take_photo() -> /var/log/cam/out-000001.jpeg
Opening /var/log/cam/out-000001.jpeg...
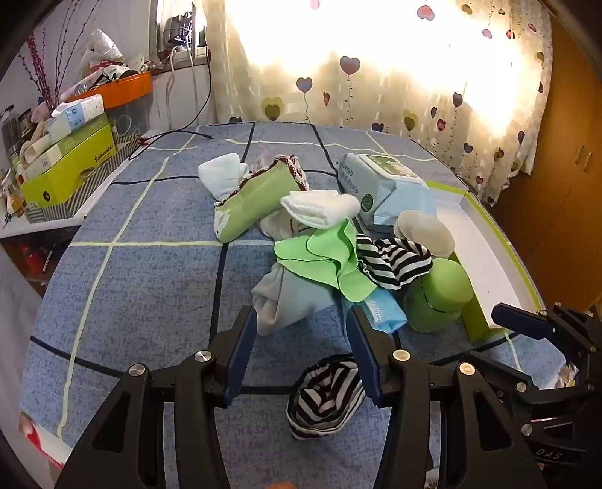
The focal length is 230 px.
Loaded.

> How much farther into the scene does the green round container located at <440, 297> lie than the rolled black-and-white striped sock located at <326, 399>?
approximately 2.6 centimetres
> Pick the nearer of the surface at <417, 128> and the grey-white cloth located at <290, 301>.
the grey-white cloth located at <290, 301>
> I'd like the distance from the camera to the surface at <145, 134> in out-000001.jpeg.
approximately 56.5 centimetres
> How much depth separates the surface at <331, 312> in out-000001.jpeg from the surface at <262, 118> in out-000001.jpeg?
approximately 37.7 centimetres
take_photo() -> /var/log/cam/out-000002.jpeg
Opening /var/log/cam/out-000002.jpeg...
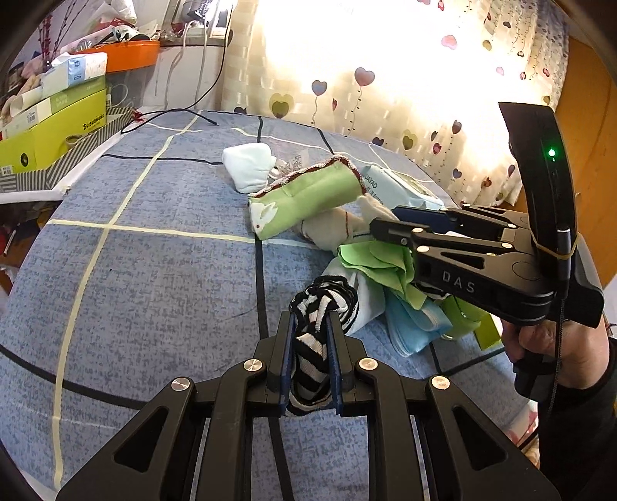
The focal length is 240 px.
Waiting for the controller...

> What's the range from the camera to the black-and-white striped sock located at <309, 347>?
approximately 10.1 centimetres
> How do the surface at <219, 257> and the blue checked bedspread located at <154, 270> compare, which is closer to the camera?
the blue checked bedspread located at <154, 270>
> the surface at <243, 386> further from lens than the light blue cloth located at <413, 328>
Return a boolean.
false
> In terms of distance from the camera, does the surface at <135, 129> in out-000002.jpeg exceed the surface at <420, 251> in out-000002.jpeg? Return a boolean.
true
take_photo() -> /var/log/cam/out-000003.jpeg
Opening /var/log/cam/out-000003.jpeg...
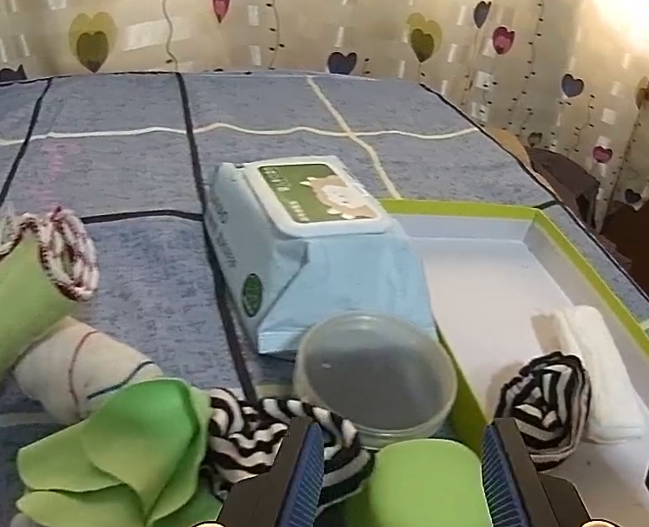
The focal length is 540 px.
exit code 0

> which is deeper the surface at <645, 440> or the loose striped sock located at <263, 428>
the surface at <645, 440>
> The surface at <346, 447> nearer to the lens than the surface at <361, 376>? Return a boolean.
true
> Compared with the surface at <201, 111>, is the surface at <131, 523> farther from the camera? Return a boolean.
false
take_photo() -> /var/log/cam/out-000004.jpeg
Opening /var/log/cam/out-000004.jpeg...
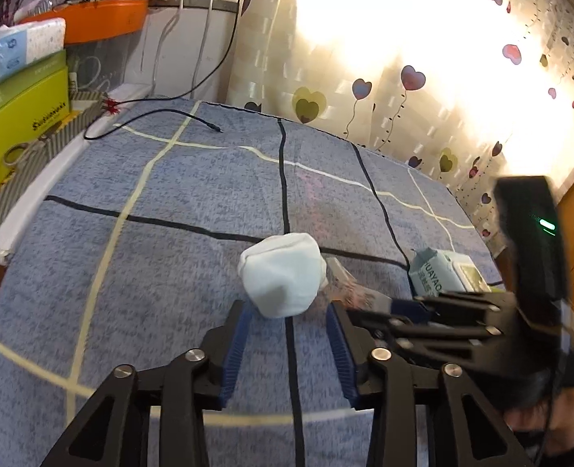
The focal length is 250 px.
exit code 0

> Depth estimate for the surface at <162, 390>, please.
approximately 5.9 centimetres
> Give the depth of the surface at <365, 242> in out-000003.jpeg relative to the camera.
approximately 27.7 centimetres
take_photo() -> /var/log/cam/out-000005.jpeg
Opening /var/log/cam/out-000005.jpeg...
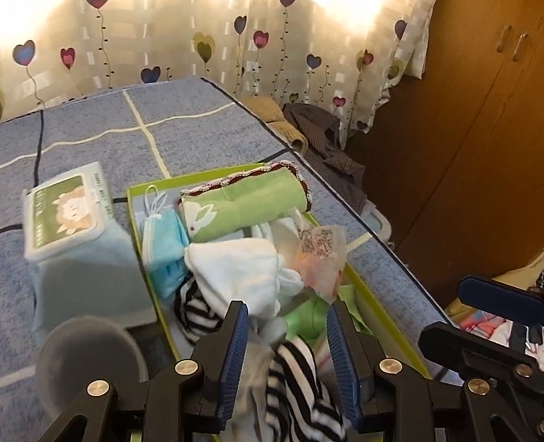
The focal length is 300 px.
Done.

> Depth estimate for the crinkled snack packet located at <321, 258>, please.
approximately 20.4 centimetres
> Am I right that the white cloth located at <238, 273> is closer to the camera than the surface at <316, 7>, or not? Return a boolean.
true
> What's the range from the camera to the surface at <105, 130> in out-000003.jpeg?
approximately 47.5 centimetres
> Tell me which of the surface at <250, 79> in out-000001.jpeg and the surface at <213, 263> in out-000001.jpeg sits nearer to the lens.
the surface at <213, 263> in out-000001.jpeg
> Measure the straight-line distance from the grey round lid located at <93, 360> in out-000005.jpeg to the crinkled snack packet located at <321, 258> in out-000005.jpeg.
approximately 16.1 centimetres
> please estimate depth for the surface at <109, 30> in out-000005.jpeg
approximately 45.1 centimetres
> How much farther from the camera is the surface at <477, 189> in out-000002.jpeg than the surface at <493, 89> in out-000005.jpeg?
25.5 centimetres
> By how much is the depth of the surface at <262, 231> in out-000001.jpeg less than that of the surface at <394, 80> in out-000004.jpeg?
20.0 centimetres
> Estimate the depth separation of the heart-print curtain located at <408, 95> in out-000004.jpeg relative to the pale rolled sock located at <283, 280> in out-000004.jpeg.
approximately 32.5 centimetres
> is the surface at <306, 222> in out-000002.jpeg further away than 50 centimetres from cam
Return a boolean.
false
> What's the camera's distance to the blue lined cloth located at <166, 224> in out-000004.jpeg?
approximately 21.1 centimetres
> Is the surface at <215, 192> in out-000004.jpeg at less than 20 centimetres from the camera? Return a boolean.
false
